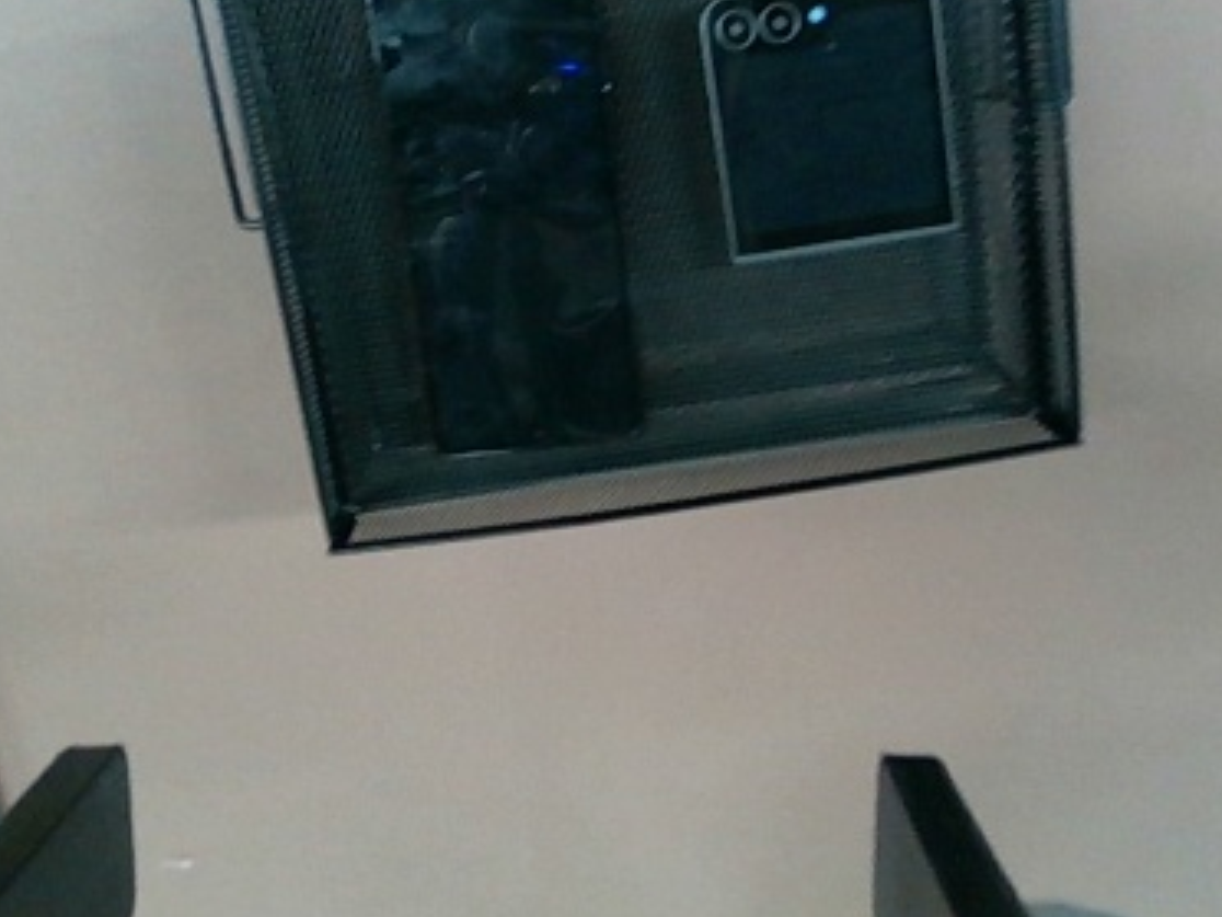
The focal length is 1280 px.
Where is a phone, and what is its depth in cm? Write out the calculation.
Pixel: (484, 47)
Edges: (402, 213), (611, 191)
Apparent size = √((611 - 402)² + (213 - 191)²) = 210 px
Physical size ≈ 6.6 cm
Distance from the camera = focal length × physical size / apparent size = 1280 × 6.6 / 210 = 40.2 cm
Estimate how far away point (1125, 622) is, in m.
0.590
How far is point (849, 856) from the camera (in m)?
0.617
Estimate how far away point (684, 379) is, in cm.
51.4
